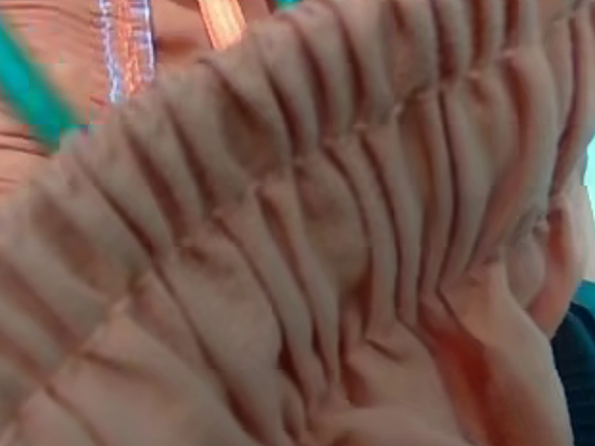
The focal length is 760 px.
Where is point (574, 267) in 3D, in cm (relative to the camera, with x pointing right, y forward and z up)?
(2.6, 7.1, -0.4)

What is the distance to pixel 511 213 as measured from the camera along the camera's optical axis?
2.59 inches

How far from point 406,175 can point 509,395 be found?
0.021m

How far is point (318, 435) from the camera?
62 millimetres

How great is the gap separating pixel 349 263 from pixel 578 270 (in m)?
0.024

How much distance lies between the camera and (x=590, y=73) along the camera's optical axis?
6.6 centimetres

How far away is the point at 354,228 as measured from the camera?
0.199 ft

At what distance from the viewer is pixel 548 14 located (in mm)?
63

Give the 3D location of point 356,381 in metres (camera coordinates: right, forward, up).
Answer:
(0.005, 0.064, -0.013)

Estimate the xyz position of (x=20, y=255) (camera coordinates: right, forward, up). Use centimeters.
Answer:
(-2.3, 6.1, -0.3)

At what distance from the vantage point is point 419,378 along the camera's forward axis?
65 mm

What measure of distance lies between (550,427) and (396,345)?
0.048 ft

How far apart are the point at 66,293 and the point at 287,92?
0.024m

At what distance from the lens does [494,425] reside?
6.6 cm

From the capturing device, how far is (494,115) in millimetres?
63

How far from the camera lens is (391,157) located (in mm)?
60

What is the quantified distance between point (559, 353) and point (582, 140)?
0.77 inches
